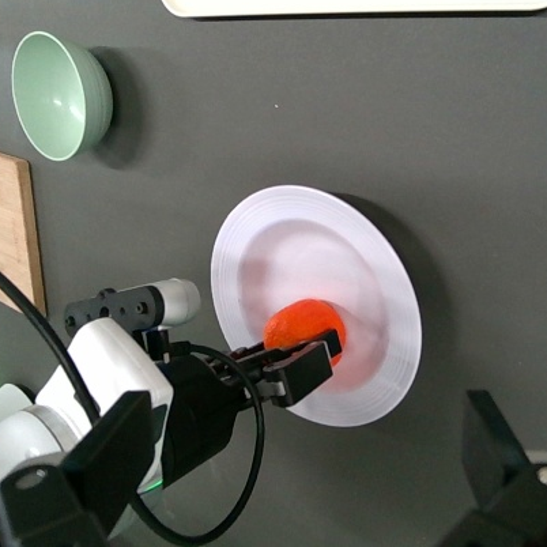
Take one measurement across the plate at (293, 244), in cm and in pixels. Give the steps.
Real size ≈ 21.4 cm
Edges: (231, 211), (404, 395)
Size in pixels = √((404 − 231)² + (395 − 211)²) = 253 px
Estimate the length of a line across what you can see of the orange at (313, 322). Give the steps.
Real size ≈ 6.4 cm
Edges: (265, 324), (341, 322)
Size in pixels = √((341 − 265)² + (324 − 322)²) = 76 px
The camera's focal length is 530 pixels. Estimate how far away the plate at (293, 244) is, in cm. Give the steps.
Distance = focal length × real size ÷ size in pixels = 530 × 21.4 ÷ 253 = 44.8 cm
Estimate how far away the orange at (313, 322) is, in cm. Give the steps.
Distance = focal length × real size ÷ size in pixels = 530 × 6.4 ÷ 76 = 44.6 cm
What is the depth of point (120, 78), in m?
0.56
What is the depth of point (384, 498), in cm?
49.7
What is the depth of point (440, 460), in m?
0.46
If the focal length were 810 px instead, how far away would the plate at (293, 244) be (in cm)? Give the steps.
Distance = focal length × real size ÷ size in pixels = 810 × 21.4 ÷ 253 = 68.5 cm
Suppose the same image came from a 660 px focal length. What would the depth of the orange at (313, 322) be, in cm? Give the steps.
Distance = focal length × real size ÷ size in pixels = 660 × 6.4 ÷ 76 = 55.6 cm
